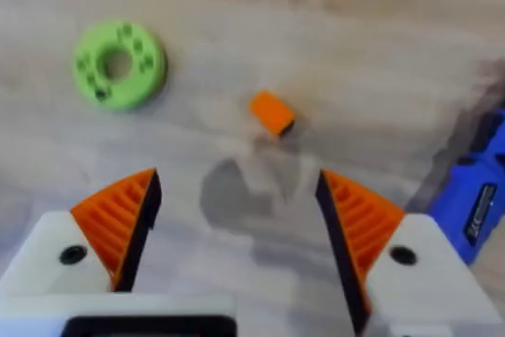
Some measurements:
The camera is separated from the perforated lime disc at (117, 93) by 327 mm.
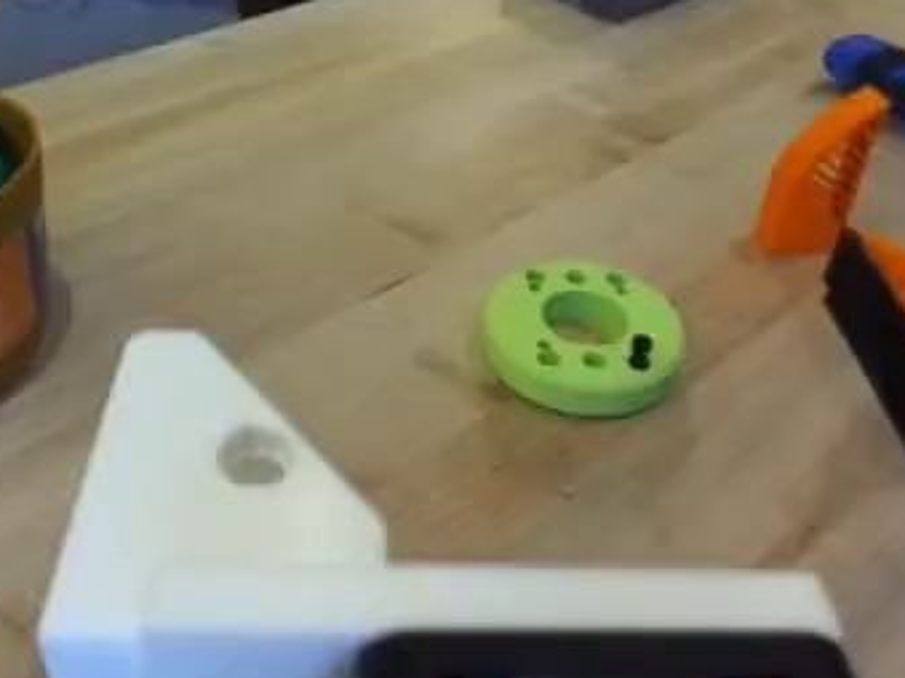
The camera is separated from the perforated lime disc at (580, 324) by 457 mm.
